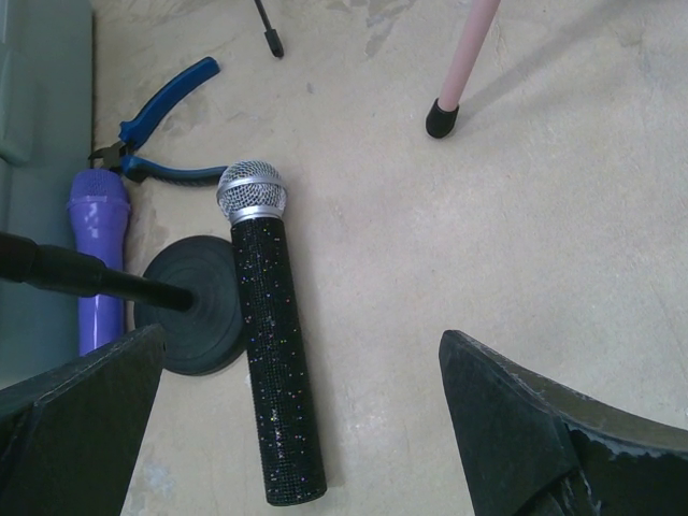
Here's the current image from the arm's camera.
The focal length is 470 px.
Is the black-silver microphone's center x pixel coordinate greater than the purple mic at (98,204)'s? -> yes
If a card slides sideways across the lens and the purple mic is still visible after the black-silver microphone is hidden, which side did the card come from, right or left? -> right
